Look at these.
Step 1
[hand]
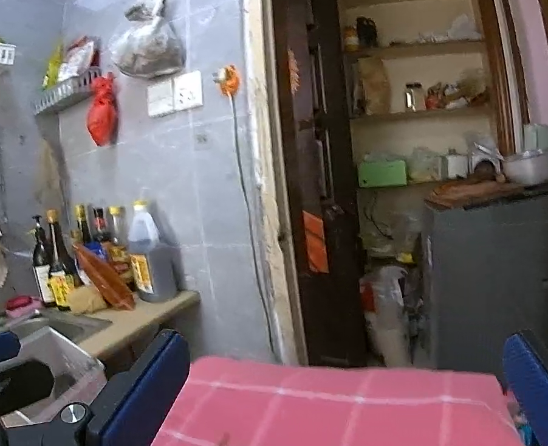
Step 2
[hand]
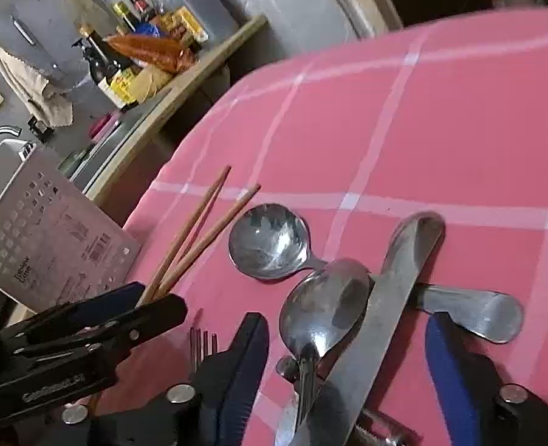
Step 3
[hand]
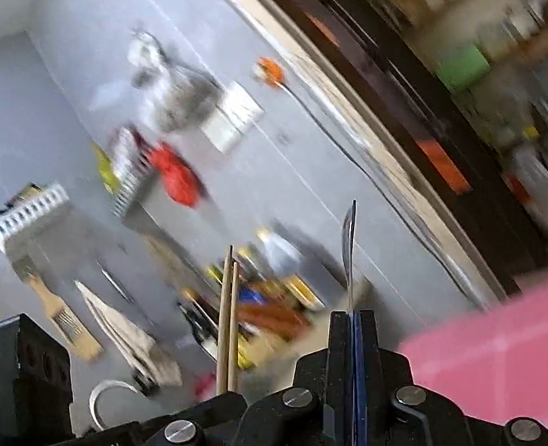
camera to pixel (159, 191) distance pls About 1135 millimetres.
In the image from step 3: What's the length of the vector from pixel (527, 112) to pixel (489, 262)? About 1213 millimetres.
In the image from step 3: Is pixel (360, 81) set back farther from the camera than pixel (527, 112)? No.
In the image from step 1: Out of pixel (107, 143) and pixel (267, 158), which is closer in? Pixel (267, 158).
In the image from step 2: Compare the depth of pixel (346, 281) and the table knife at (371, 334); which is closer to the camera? The table knife at (371, 334).
